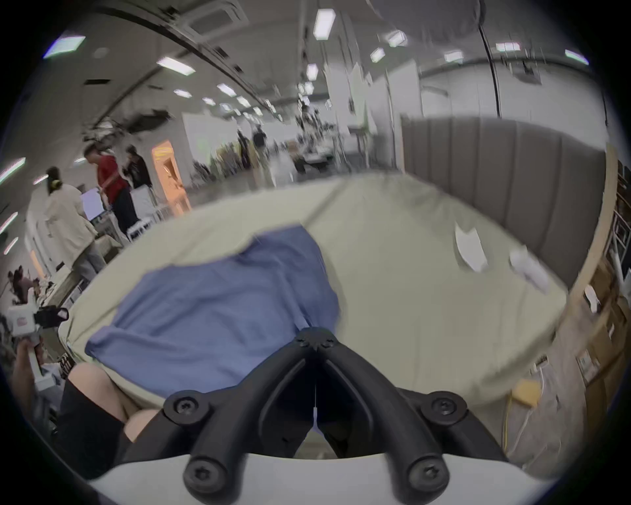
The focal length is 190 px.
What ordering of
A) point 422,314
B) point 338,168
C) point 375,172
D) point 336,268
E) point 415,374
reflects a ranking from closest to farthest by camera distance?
point 415,374 < point 422,314 < point 336,268 < point 375,172 < point 338,168

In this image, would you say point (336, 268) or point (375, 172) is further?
point (375, 172)

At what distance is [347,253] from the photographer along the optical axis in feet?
1.444

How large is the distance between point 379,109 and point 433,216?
3.673m

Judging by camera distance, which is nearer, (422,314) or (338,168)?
(422,314)

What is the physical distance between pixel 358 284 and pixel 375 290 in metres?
0.038

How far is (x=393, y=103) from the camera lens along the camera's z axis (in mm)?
2307

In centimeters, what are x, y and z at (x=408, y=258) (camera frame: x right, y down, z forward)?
(21.1, 1.2, 38.9)

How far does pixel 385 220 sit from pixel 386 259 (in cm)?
20.3

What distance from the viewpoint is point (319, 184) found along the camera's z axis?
1041mm

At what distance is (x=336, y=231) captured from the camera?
0.536m

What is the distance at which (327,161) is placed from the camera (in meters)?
3.797

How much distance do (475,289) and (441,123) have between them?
0.743 metres

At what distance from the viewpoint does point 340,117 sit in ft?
15.999

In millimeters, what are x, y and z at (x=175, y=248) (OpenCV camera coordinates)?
(-598, -21, 657)

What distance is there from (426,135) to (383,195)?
42.8 cm

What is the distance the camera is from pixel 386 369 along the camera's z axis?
0.211m

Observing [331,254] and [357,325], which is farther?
[331,254]

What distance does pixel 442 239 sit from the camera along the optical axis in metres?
0.422

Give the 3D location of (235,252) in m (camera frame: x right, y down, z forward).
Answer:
(-0.238, -0.003, 0.523)

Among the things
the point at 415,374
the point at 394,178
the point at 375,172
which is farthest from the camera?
the point at 375,172

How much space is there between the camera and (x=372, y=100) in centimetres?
295.9

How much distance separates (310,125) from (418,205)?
3723 millimetres
